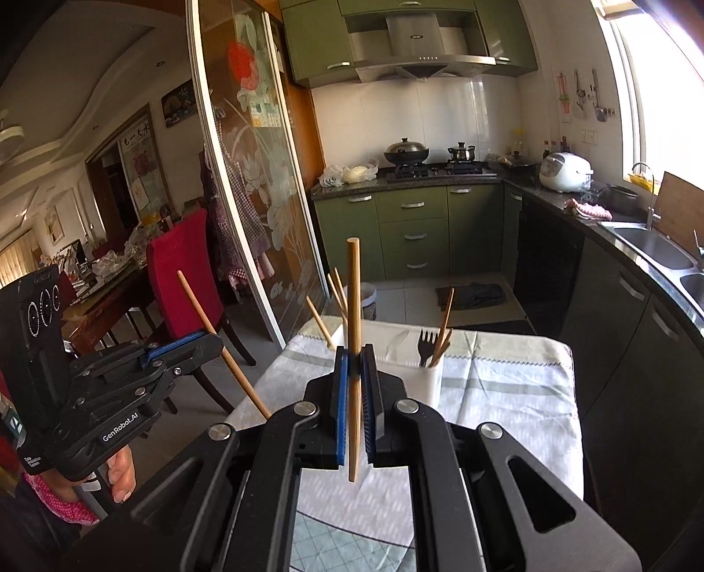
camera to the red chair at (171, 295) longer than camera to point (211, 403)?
Nope.
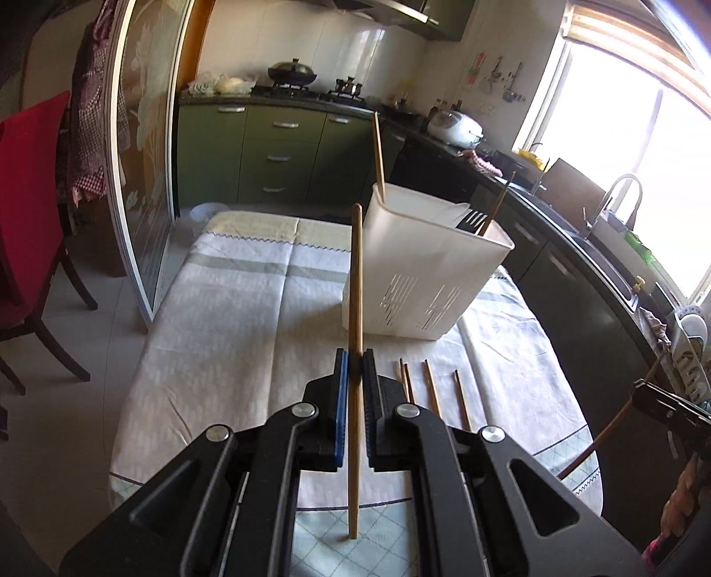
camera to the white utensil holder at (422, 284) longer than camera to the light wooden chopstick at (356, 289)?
Yep.
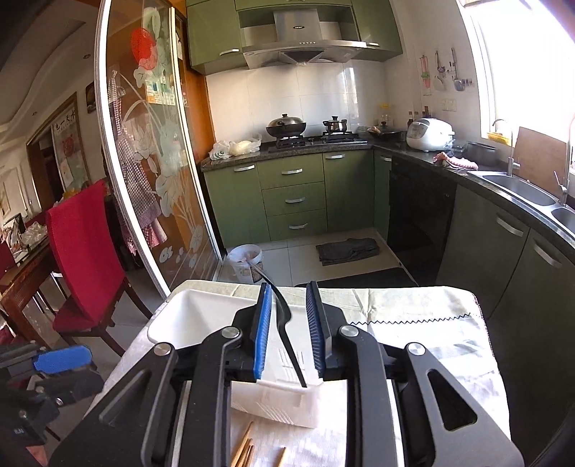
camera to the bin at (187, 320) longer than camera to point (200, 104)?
Nope.
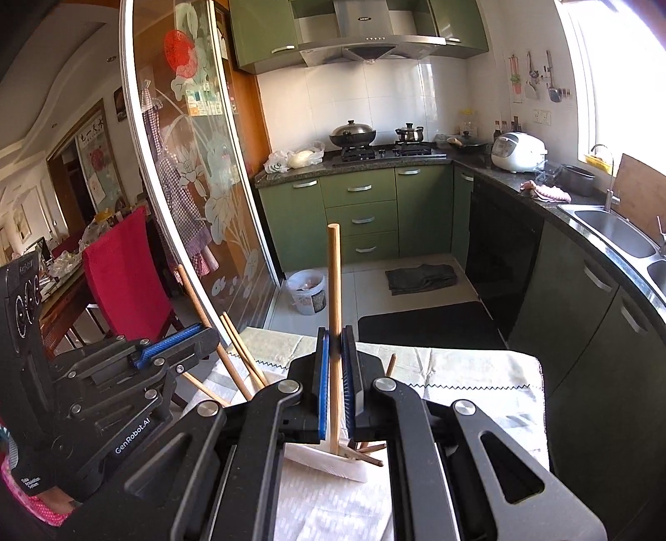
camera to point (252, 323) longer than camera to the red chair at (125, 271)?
Yep.
